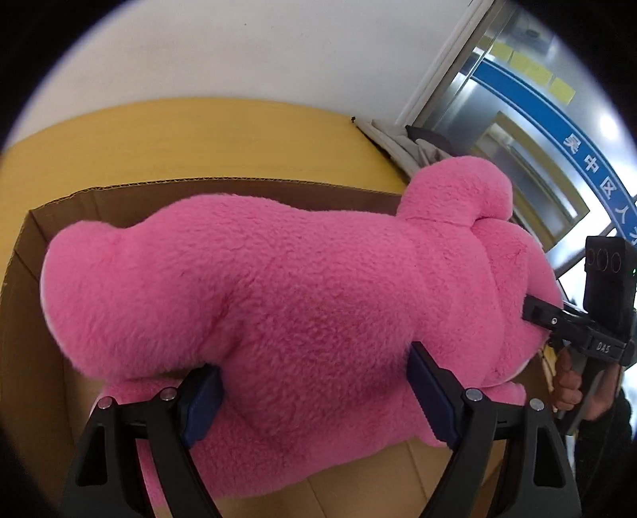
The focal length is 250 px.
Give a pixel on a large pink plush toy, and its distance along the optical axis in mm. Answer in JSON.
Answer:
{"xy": [299, 299], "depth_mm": 85}

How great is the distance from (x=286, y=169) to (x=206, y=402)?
337 mm

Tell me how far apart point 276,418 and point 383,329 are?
5.6cm

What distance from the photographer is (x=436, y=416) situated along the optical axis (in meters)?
0.071

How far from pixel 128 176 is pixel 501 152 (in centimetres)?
87.1

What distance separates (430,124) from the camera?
66.0 cm

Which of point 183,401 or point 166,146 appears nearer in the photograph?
point 183,401

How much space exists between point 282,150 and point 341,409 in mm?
391

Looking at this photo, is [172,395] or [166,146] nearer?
[172,395]

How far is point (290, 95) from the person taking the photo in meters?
0.486

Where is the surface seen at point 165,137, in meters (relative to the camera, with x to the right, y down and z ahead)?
(-0.251, -0.222, 0.288)

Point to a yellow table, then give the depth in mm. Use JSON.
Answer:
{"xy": [198, 136], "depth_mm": 314}

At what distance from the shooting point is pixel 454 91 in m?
0.544

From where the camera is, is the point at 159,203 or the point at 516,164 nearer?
the point at 159,203

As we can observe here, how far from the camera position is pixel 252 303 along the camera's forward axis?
8.0 cm

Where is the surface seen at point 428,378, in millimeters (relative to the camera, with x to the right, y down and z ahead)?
(42, 41, 83)

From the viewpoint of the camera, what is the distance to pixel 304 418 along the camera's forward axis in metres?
0.084

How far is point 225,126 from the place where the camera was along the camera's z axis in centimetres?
35.5

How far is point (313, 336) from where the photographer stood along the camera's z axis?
0.281 ft

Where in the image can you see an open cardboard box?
(238, 191)
